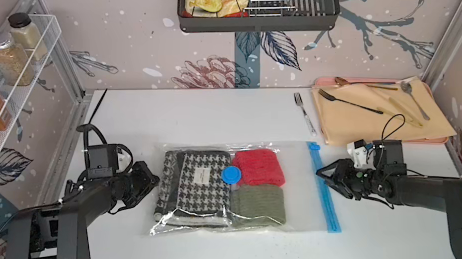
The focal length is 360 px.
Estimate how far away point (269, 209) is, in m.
0.913
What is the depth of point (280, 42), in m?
1.179
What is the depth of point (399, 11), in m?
1.096
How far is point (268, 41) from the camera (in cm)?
116.8
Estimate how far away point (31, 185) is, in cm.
102.8
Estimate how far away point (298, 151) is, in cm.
105.7
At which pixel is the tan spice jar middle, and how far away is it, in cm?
(10, 58), 76.1 cm
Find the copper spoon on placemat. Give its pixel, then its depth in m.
(339, 81), 1.241 m
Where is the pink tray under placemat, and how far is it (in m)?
(318, 82), 1.267 m
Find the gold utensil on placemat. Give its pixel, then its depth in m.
(401, 109), 1.178 m
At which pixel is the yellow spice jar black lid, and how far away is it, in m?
(24, 33), 0.819 m
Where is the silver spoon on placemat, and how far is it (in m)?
(406, 86), 1.230 m
